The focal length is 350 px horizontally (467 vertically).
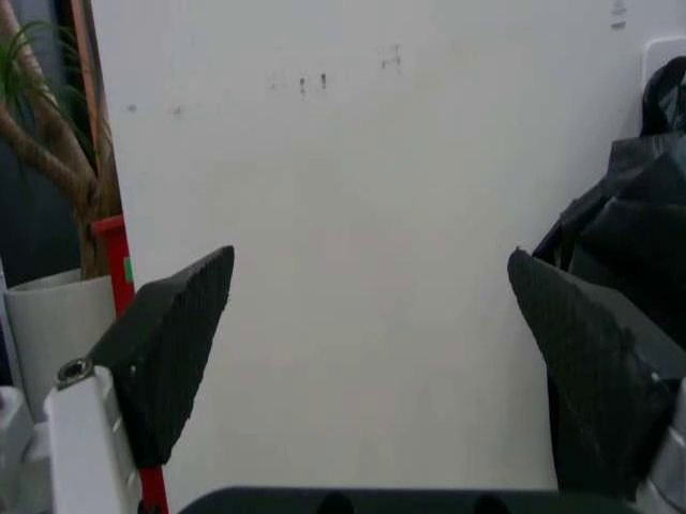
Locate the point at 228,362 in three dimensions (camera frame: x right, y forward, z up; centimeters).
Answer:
(-17.4, 53.4, -12.0)

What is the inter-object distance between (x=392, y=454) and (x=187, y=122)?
47.8cm

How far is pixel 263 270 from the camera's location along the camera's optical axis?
515mm

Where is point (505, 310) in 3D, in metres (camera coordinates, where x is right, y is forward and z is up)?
(0.227, 0.484, -0.054)

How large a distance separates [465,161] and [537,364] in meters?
0.236

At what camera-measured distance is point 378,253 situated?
1.626 feet

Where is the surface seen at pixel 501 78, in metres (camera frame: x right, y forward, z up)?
(0.209, 0.457, 0.177)

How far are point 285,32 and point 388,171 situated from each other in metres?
0.203

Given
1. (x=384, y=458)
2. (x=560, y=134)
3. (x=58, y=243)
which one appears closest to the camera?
(x=560, y=134)

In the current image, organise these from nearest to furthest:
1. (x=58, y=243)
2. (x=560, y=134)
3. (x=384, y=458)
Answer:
(x=560, y=134) → (x=384, y=458) → (x=58, y=243)

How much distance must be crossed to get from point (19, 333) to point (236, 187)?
63.2 centimetres

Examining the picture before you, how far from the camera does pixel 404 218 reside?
48.7 centimetres

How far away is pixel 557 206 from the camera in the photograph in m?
0.464

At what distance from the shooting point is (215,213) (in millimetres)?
514

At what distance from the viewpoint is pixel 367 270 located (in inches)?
19.68

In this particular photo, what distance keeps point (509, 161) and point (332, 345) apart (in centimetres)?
31.1

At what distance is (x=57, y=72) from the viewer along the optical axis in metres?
0.903

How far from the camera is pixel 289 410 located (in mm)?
532

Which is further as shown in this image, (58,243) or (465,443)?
(58,243)

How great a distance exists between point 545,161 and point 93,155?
106.4 cm

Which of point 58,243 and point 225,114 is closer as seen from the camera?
point 225,114

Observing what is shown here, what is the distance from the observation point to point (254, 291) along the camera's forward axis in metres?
0.520

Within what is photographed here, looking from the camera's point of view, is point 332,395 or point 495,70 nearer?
point 495,70
